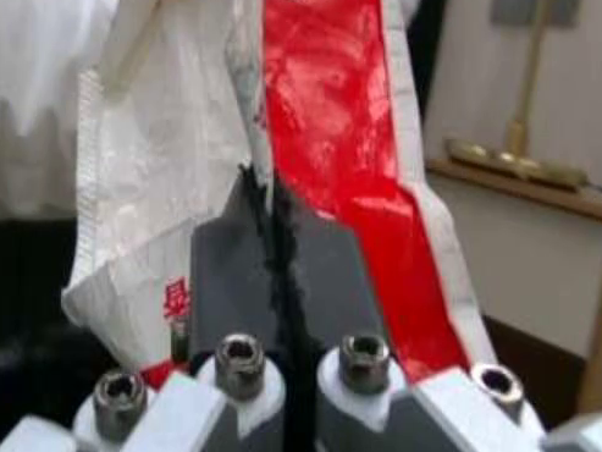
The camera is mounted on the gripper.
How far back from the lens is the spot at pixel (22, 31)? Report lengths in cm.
It's about 57.7 cm away.
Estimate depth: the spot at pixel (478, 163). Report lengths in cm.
Depth: 102.9 cm.
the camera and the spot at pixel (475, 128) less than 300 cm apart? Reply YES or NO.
YES
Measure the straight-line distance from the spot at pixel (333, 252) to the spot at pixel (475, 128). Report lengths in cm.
136.2 cm
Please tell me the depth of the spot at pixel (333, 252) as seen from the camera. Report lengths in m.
Roughly 0.118 m.
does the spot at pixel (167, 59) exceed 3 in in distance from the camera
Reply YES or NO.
YES
